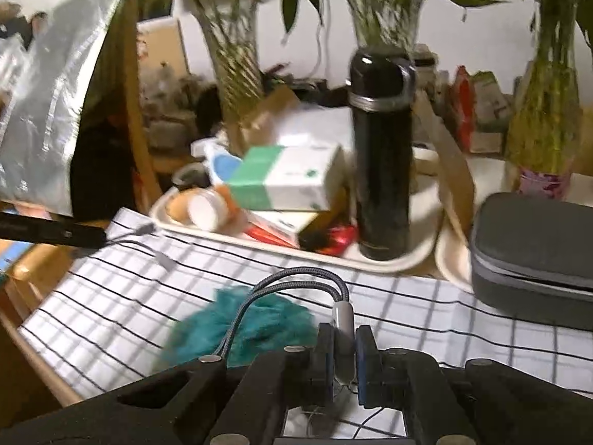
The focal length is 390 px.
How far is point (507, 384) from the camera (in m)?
0.08
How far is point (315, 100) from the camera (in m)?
0.78
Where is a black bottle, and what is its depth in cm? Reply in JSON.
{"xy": [382, 75], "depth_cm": 32.5}
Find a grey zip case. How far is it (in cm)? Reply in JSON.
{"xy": [548, 261], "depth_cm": 32.6}
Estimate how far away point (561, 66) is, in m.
0.40
